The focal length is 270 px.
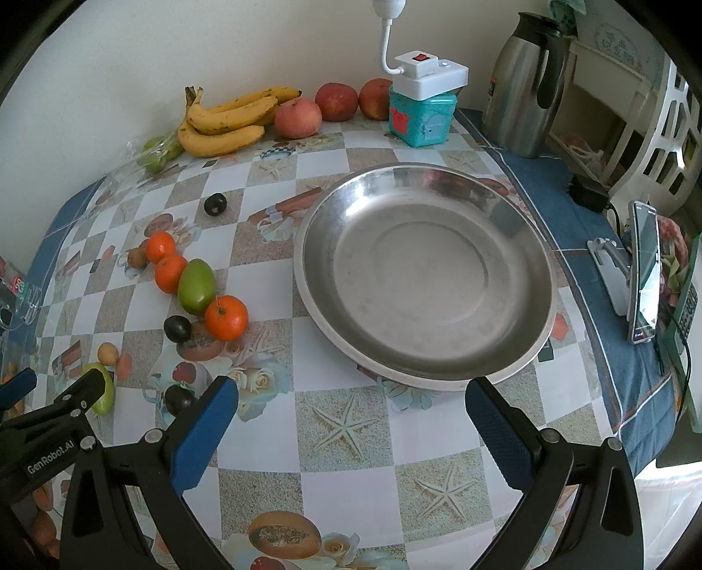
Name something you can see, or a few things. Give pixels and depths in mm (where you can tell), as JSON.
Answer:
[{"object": "steel jug", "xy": [521, 87]}, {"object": "stand", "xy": [611, 280]}, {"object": "bare steel plate", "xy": [421, 272], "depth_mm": 235}, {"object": "white plug", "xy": [437, 79], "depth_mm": 237}]

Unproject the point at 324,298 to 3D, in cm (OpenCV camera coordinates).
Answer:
(-2.0, -0.2, 20.7)

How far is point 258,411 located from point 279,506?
7.6 centimetres

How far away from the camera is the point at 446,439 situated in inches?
6.62

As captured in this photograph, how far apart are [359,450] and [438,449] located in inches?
2.26

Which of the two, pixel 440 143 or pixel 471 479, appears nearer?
pixel 471 479

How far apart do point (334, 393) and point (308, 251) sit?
114 millimetres

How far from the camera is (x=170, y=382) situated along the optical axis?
19.2cm

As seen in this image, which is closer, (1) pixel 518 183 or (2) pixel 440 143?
(1) pixel 518 183

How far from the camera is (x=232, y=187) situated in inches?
12.04

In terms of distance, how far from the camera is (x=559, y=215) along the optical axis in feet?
0.902

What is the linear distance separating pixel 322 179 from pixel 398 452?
0.296 m

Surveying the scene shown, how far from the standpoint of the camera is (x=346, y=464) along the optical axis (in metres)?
0.164

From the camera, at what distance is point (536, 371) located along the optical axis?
18.6 cm

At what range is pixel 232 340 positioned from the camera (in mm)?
212

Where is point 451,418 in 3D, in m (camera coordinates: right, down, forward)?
(0.075, 0.087, 0.175)

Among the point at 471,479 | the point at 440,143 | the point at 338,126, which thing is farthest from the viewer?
the point at 338,126

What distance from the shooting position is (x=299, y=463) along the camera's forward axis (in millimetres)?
165
